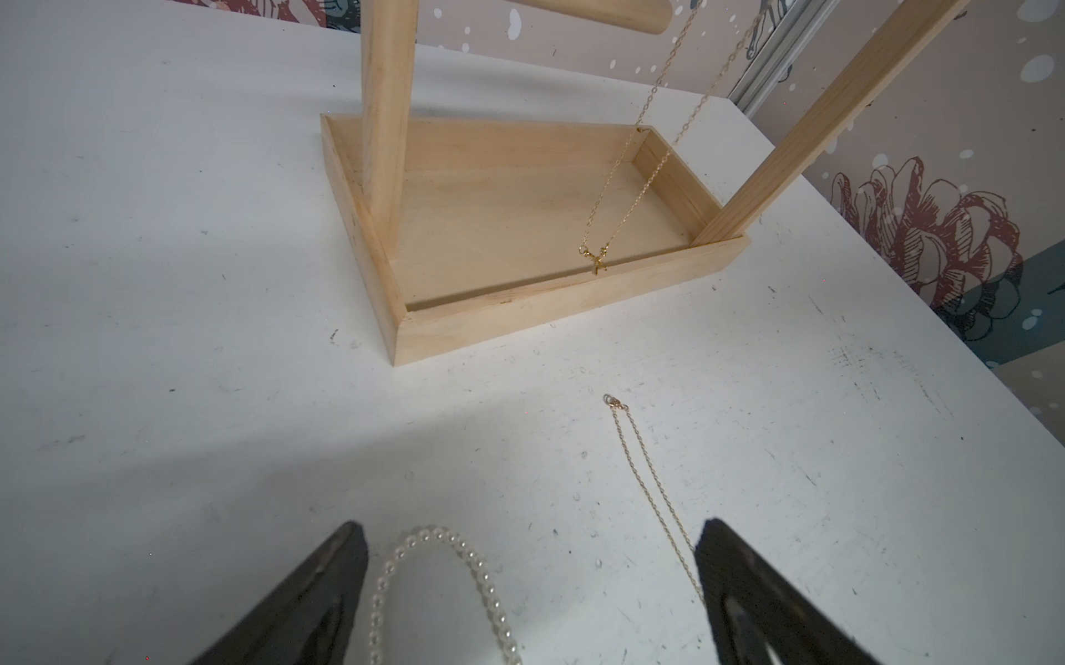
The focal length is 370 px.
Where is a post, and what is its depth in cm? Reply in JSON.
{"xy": [386, 63], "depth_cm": 13.8}
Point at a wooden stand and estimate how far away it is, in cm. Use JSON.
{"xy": [463, 199], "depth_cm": 27.9}
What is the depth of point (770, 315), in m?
0.338
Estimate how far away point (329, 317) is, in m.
0.200
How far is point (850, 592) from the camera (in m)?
0.217
